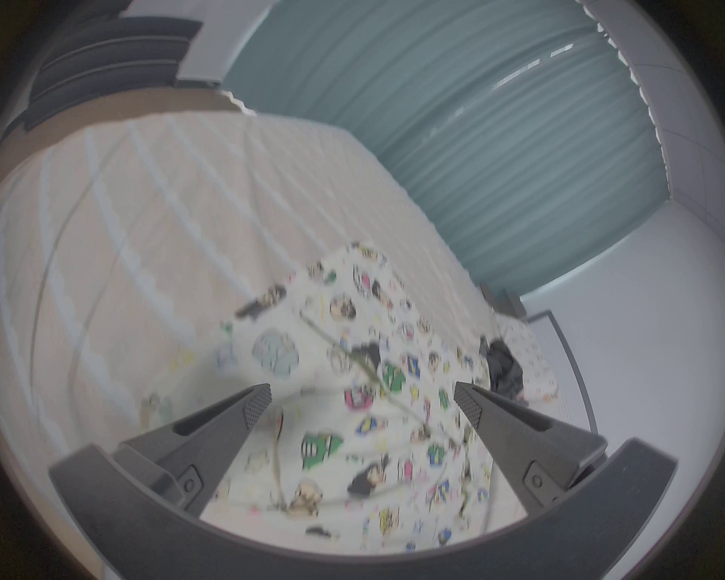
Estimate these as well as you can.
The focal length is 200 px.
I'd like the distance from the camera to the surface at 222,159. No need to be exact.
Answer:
The surface at 222,159 sits about 0.24 metres away.
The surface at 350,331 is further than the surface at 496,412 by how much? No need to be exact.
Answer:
Something like 0.20 metres.
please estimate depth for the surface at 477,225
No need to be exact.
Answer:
Depth: 1.31 metres.
